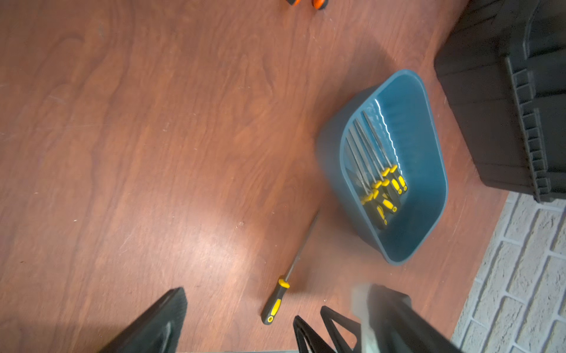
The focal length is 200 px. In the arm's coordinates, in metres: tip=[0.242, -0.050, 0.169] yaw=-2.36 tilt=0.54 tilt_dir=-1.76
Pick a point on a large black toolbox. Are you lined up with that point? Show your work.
Large black toolbox: at (500, 61)
Spot straight below the gripper: (219, 202)
Gap right in the picture ≈ 0.392 m
Gap up in the picture ≈ 0.174 m
Picture right, in the arm's axes = (cos(yaw), sin(yaw)) = (cos(-2.36), sin(-2.36)) = (-0.710, -0.704)
Picture up, in the arm's axes = (-sin(yaw), cos(yaw)) = (0.704, -0.710)
Move = gap right · picture right + gap up · picture up = 0.392 · (-0.710, -0.704) + 0.174 · (0.704, -0.710) = (-0.156, -0.400) m
Goal = tip + move = (0.242, -0.050) + (-0.156, -0.400) = (0.086, -0.450) m
Length of the move = √((-0.156)² + (-0.400)²) = 0.429 m
Lined up (within 0.02 m)? 0.429 ≥ 0.02, so no
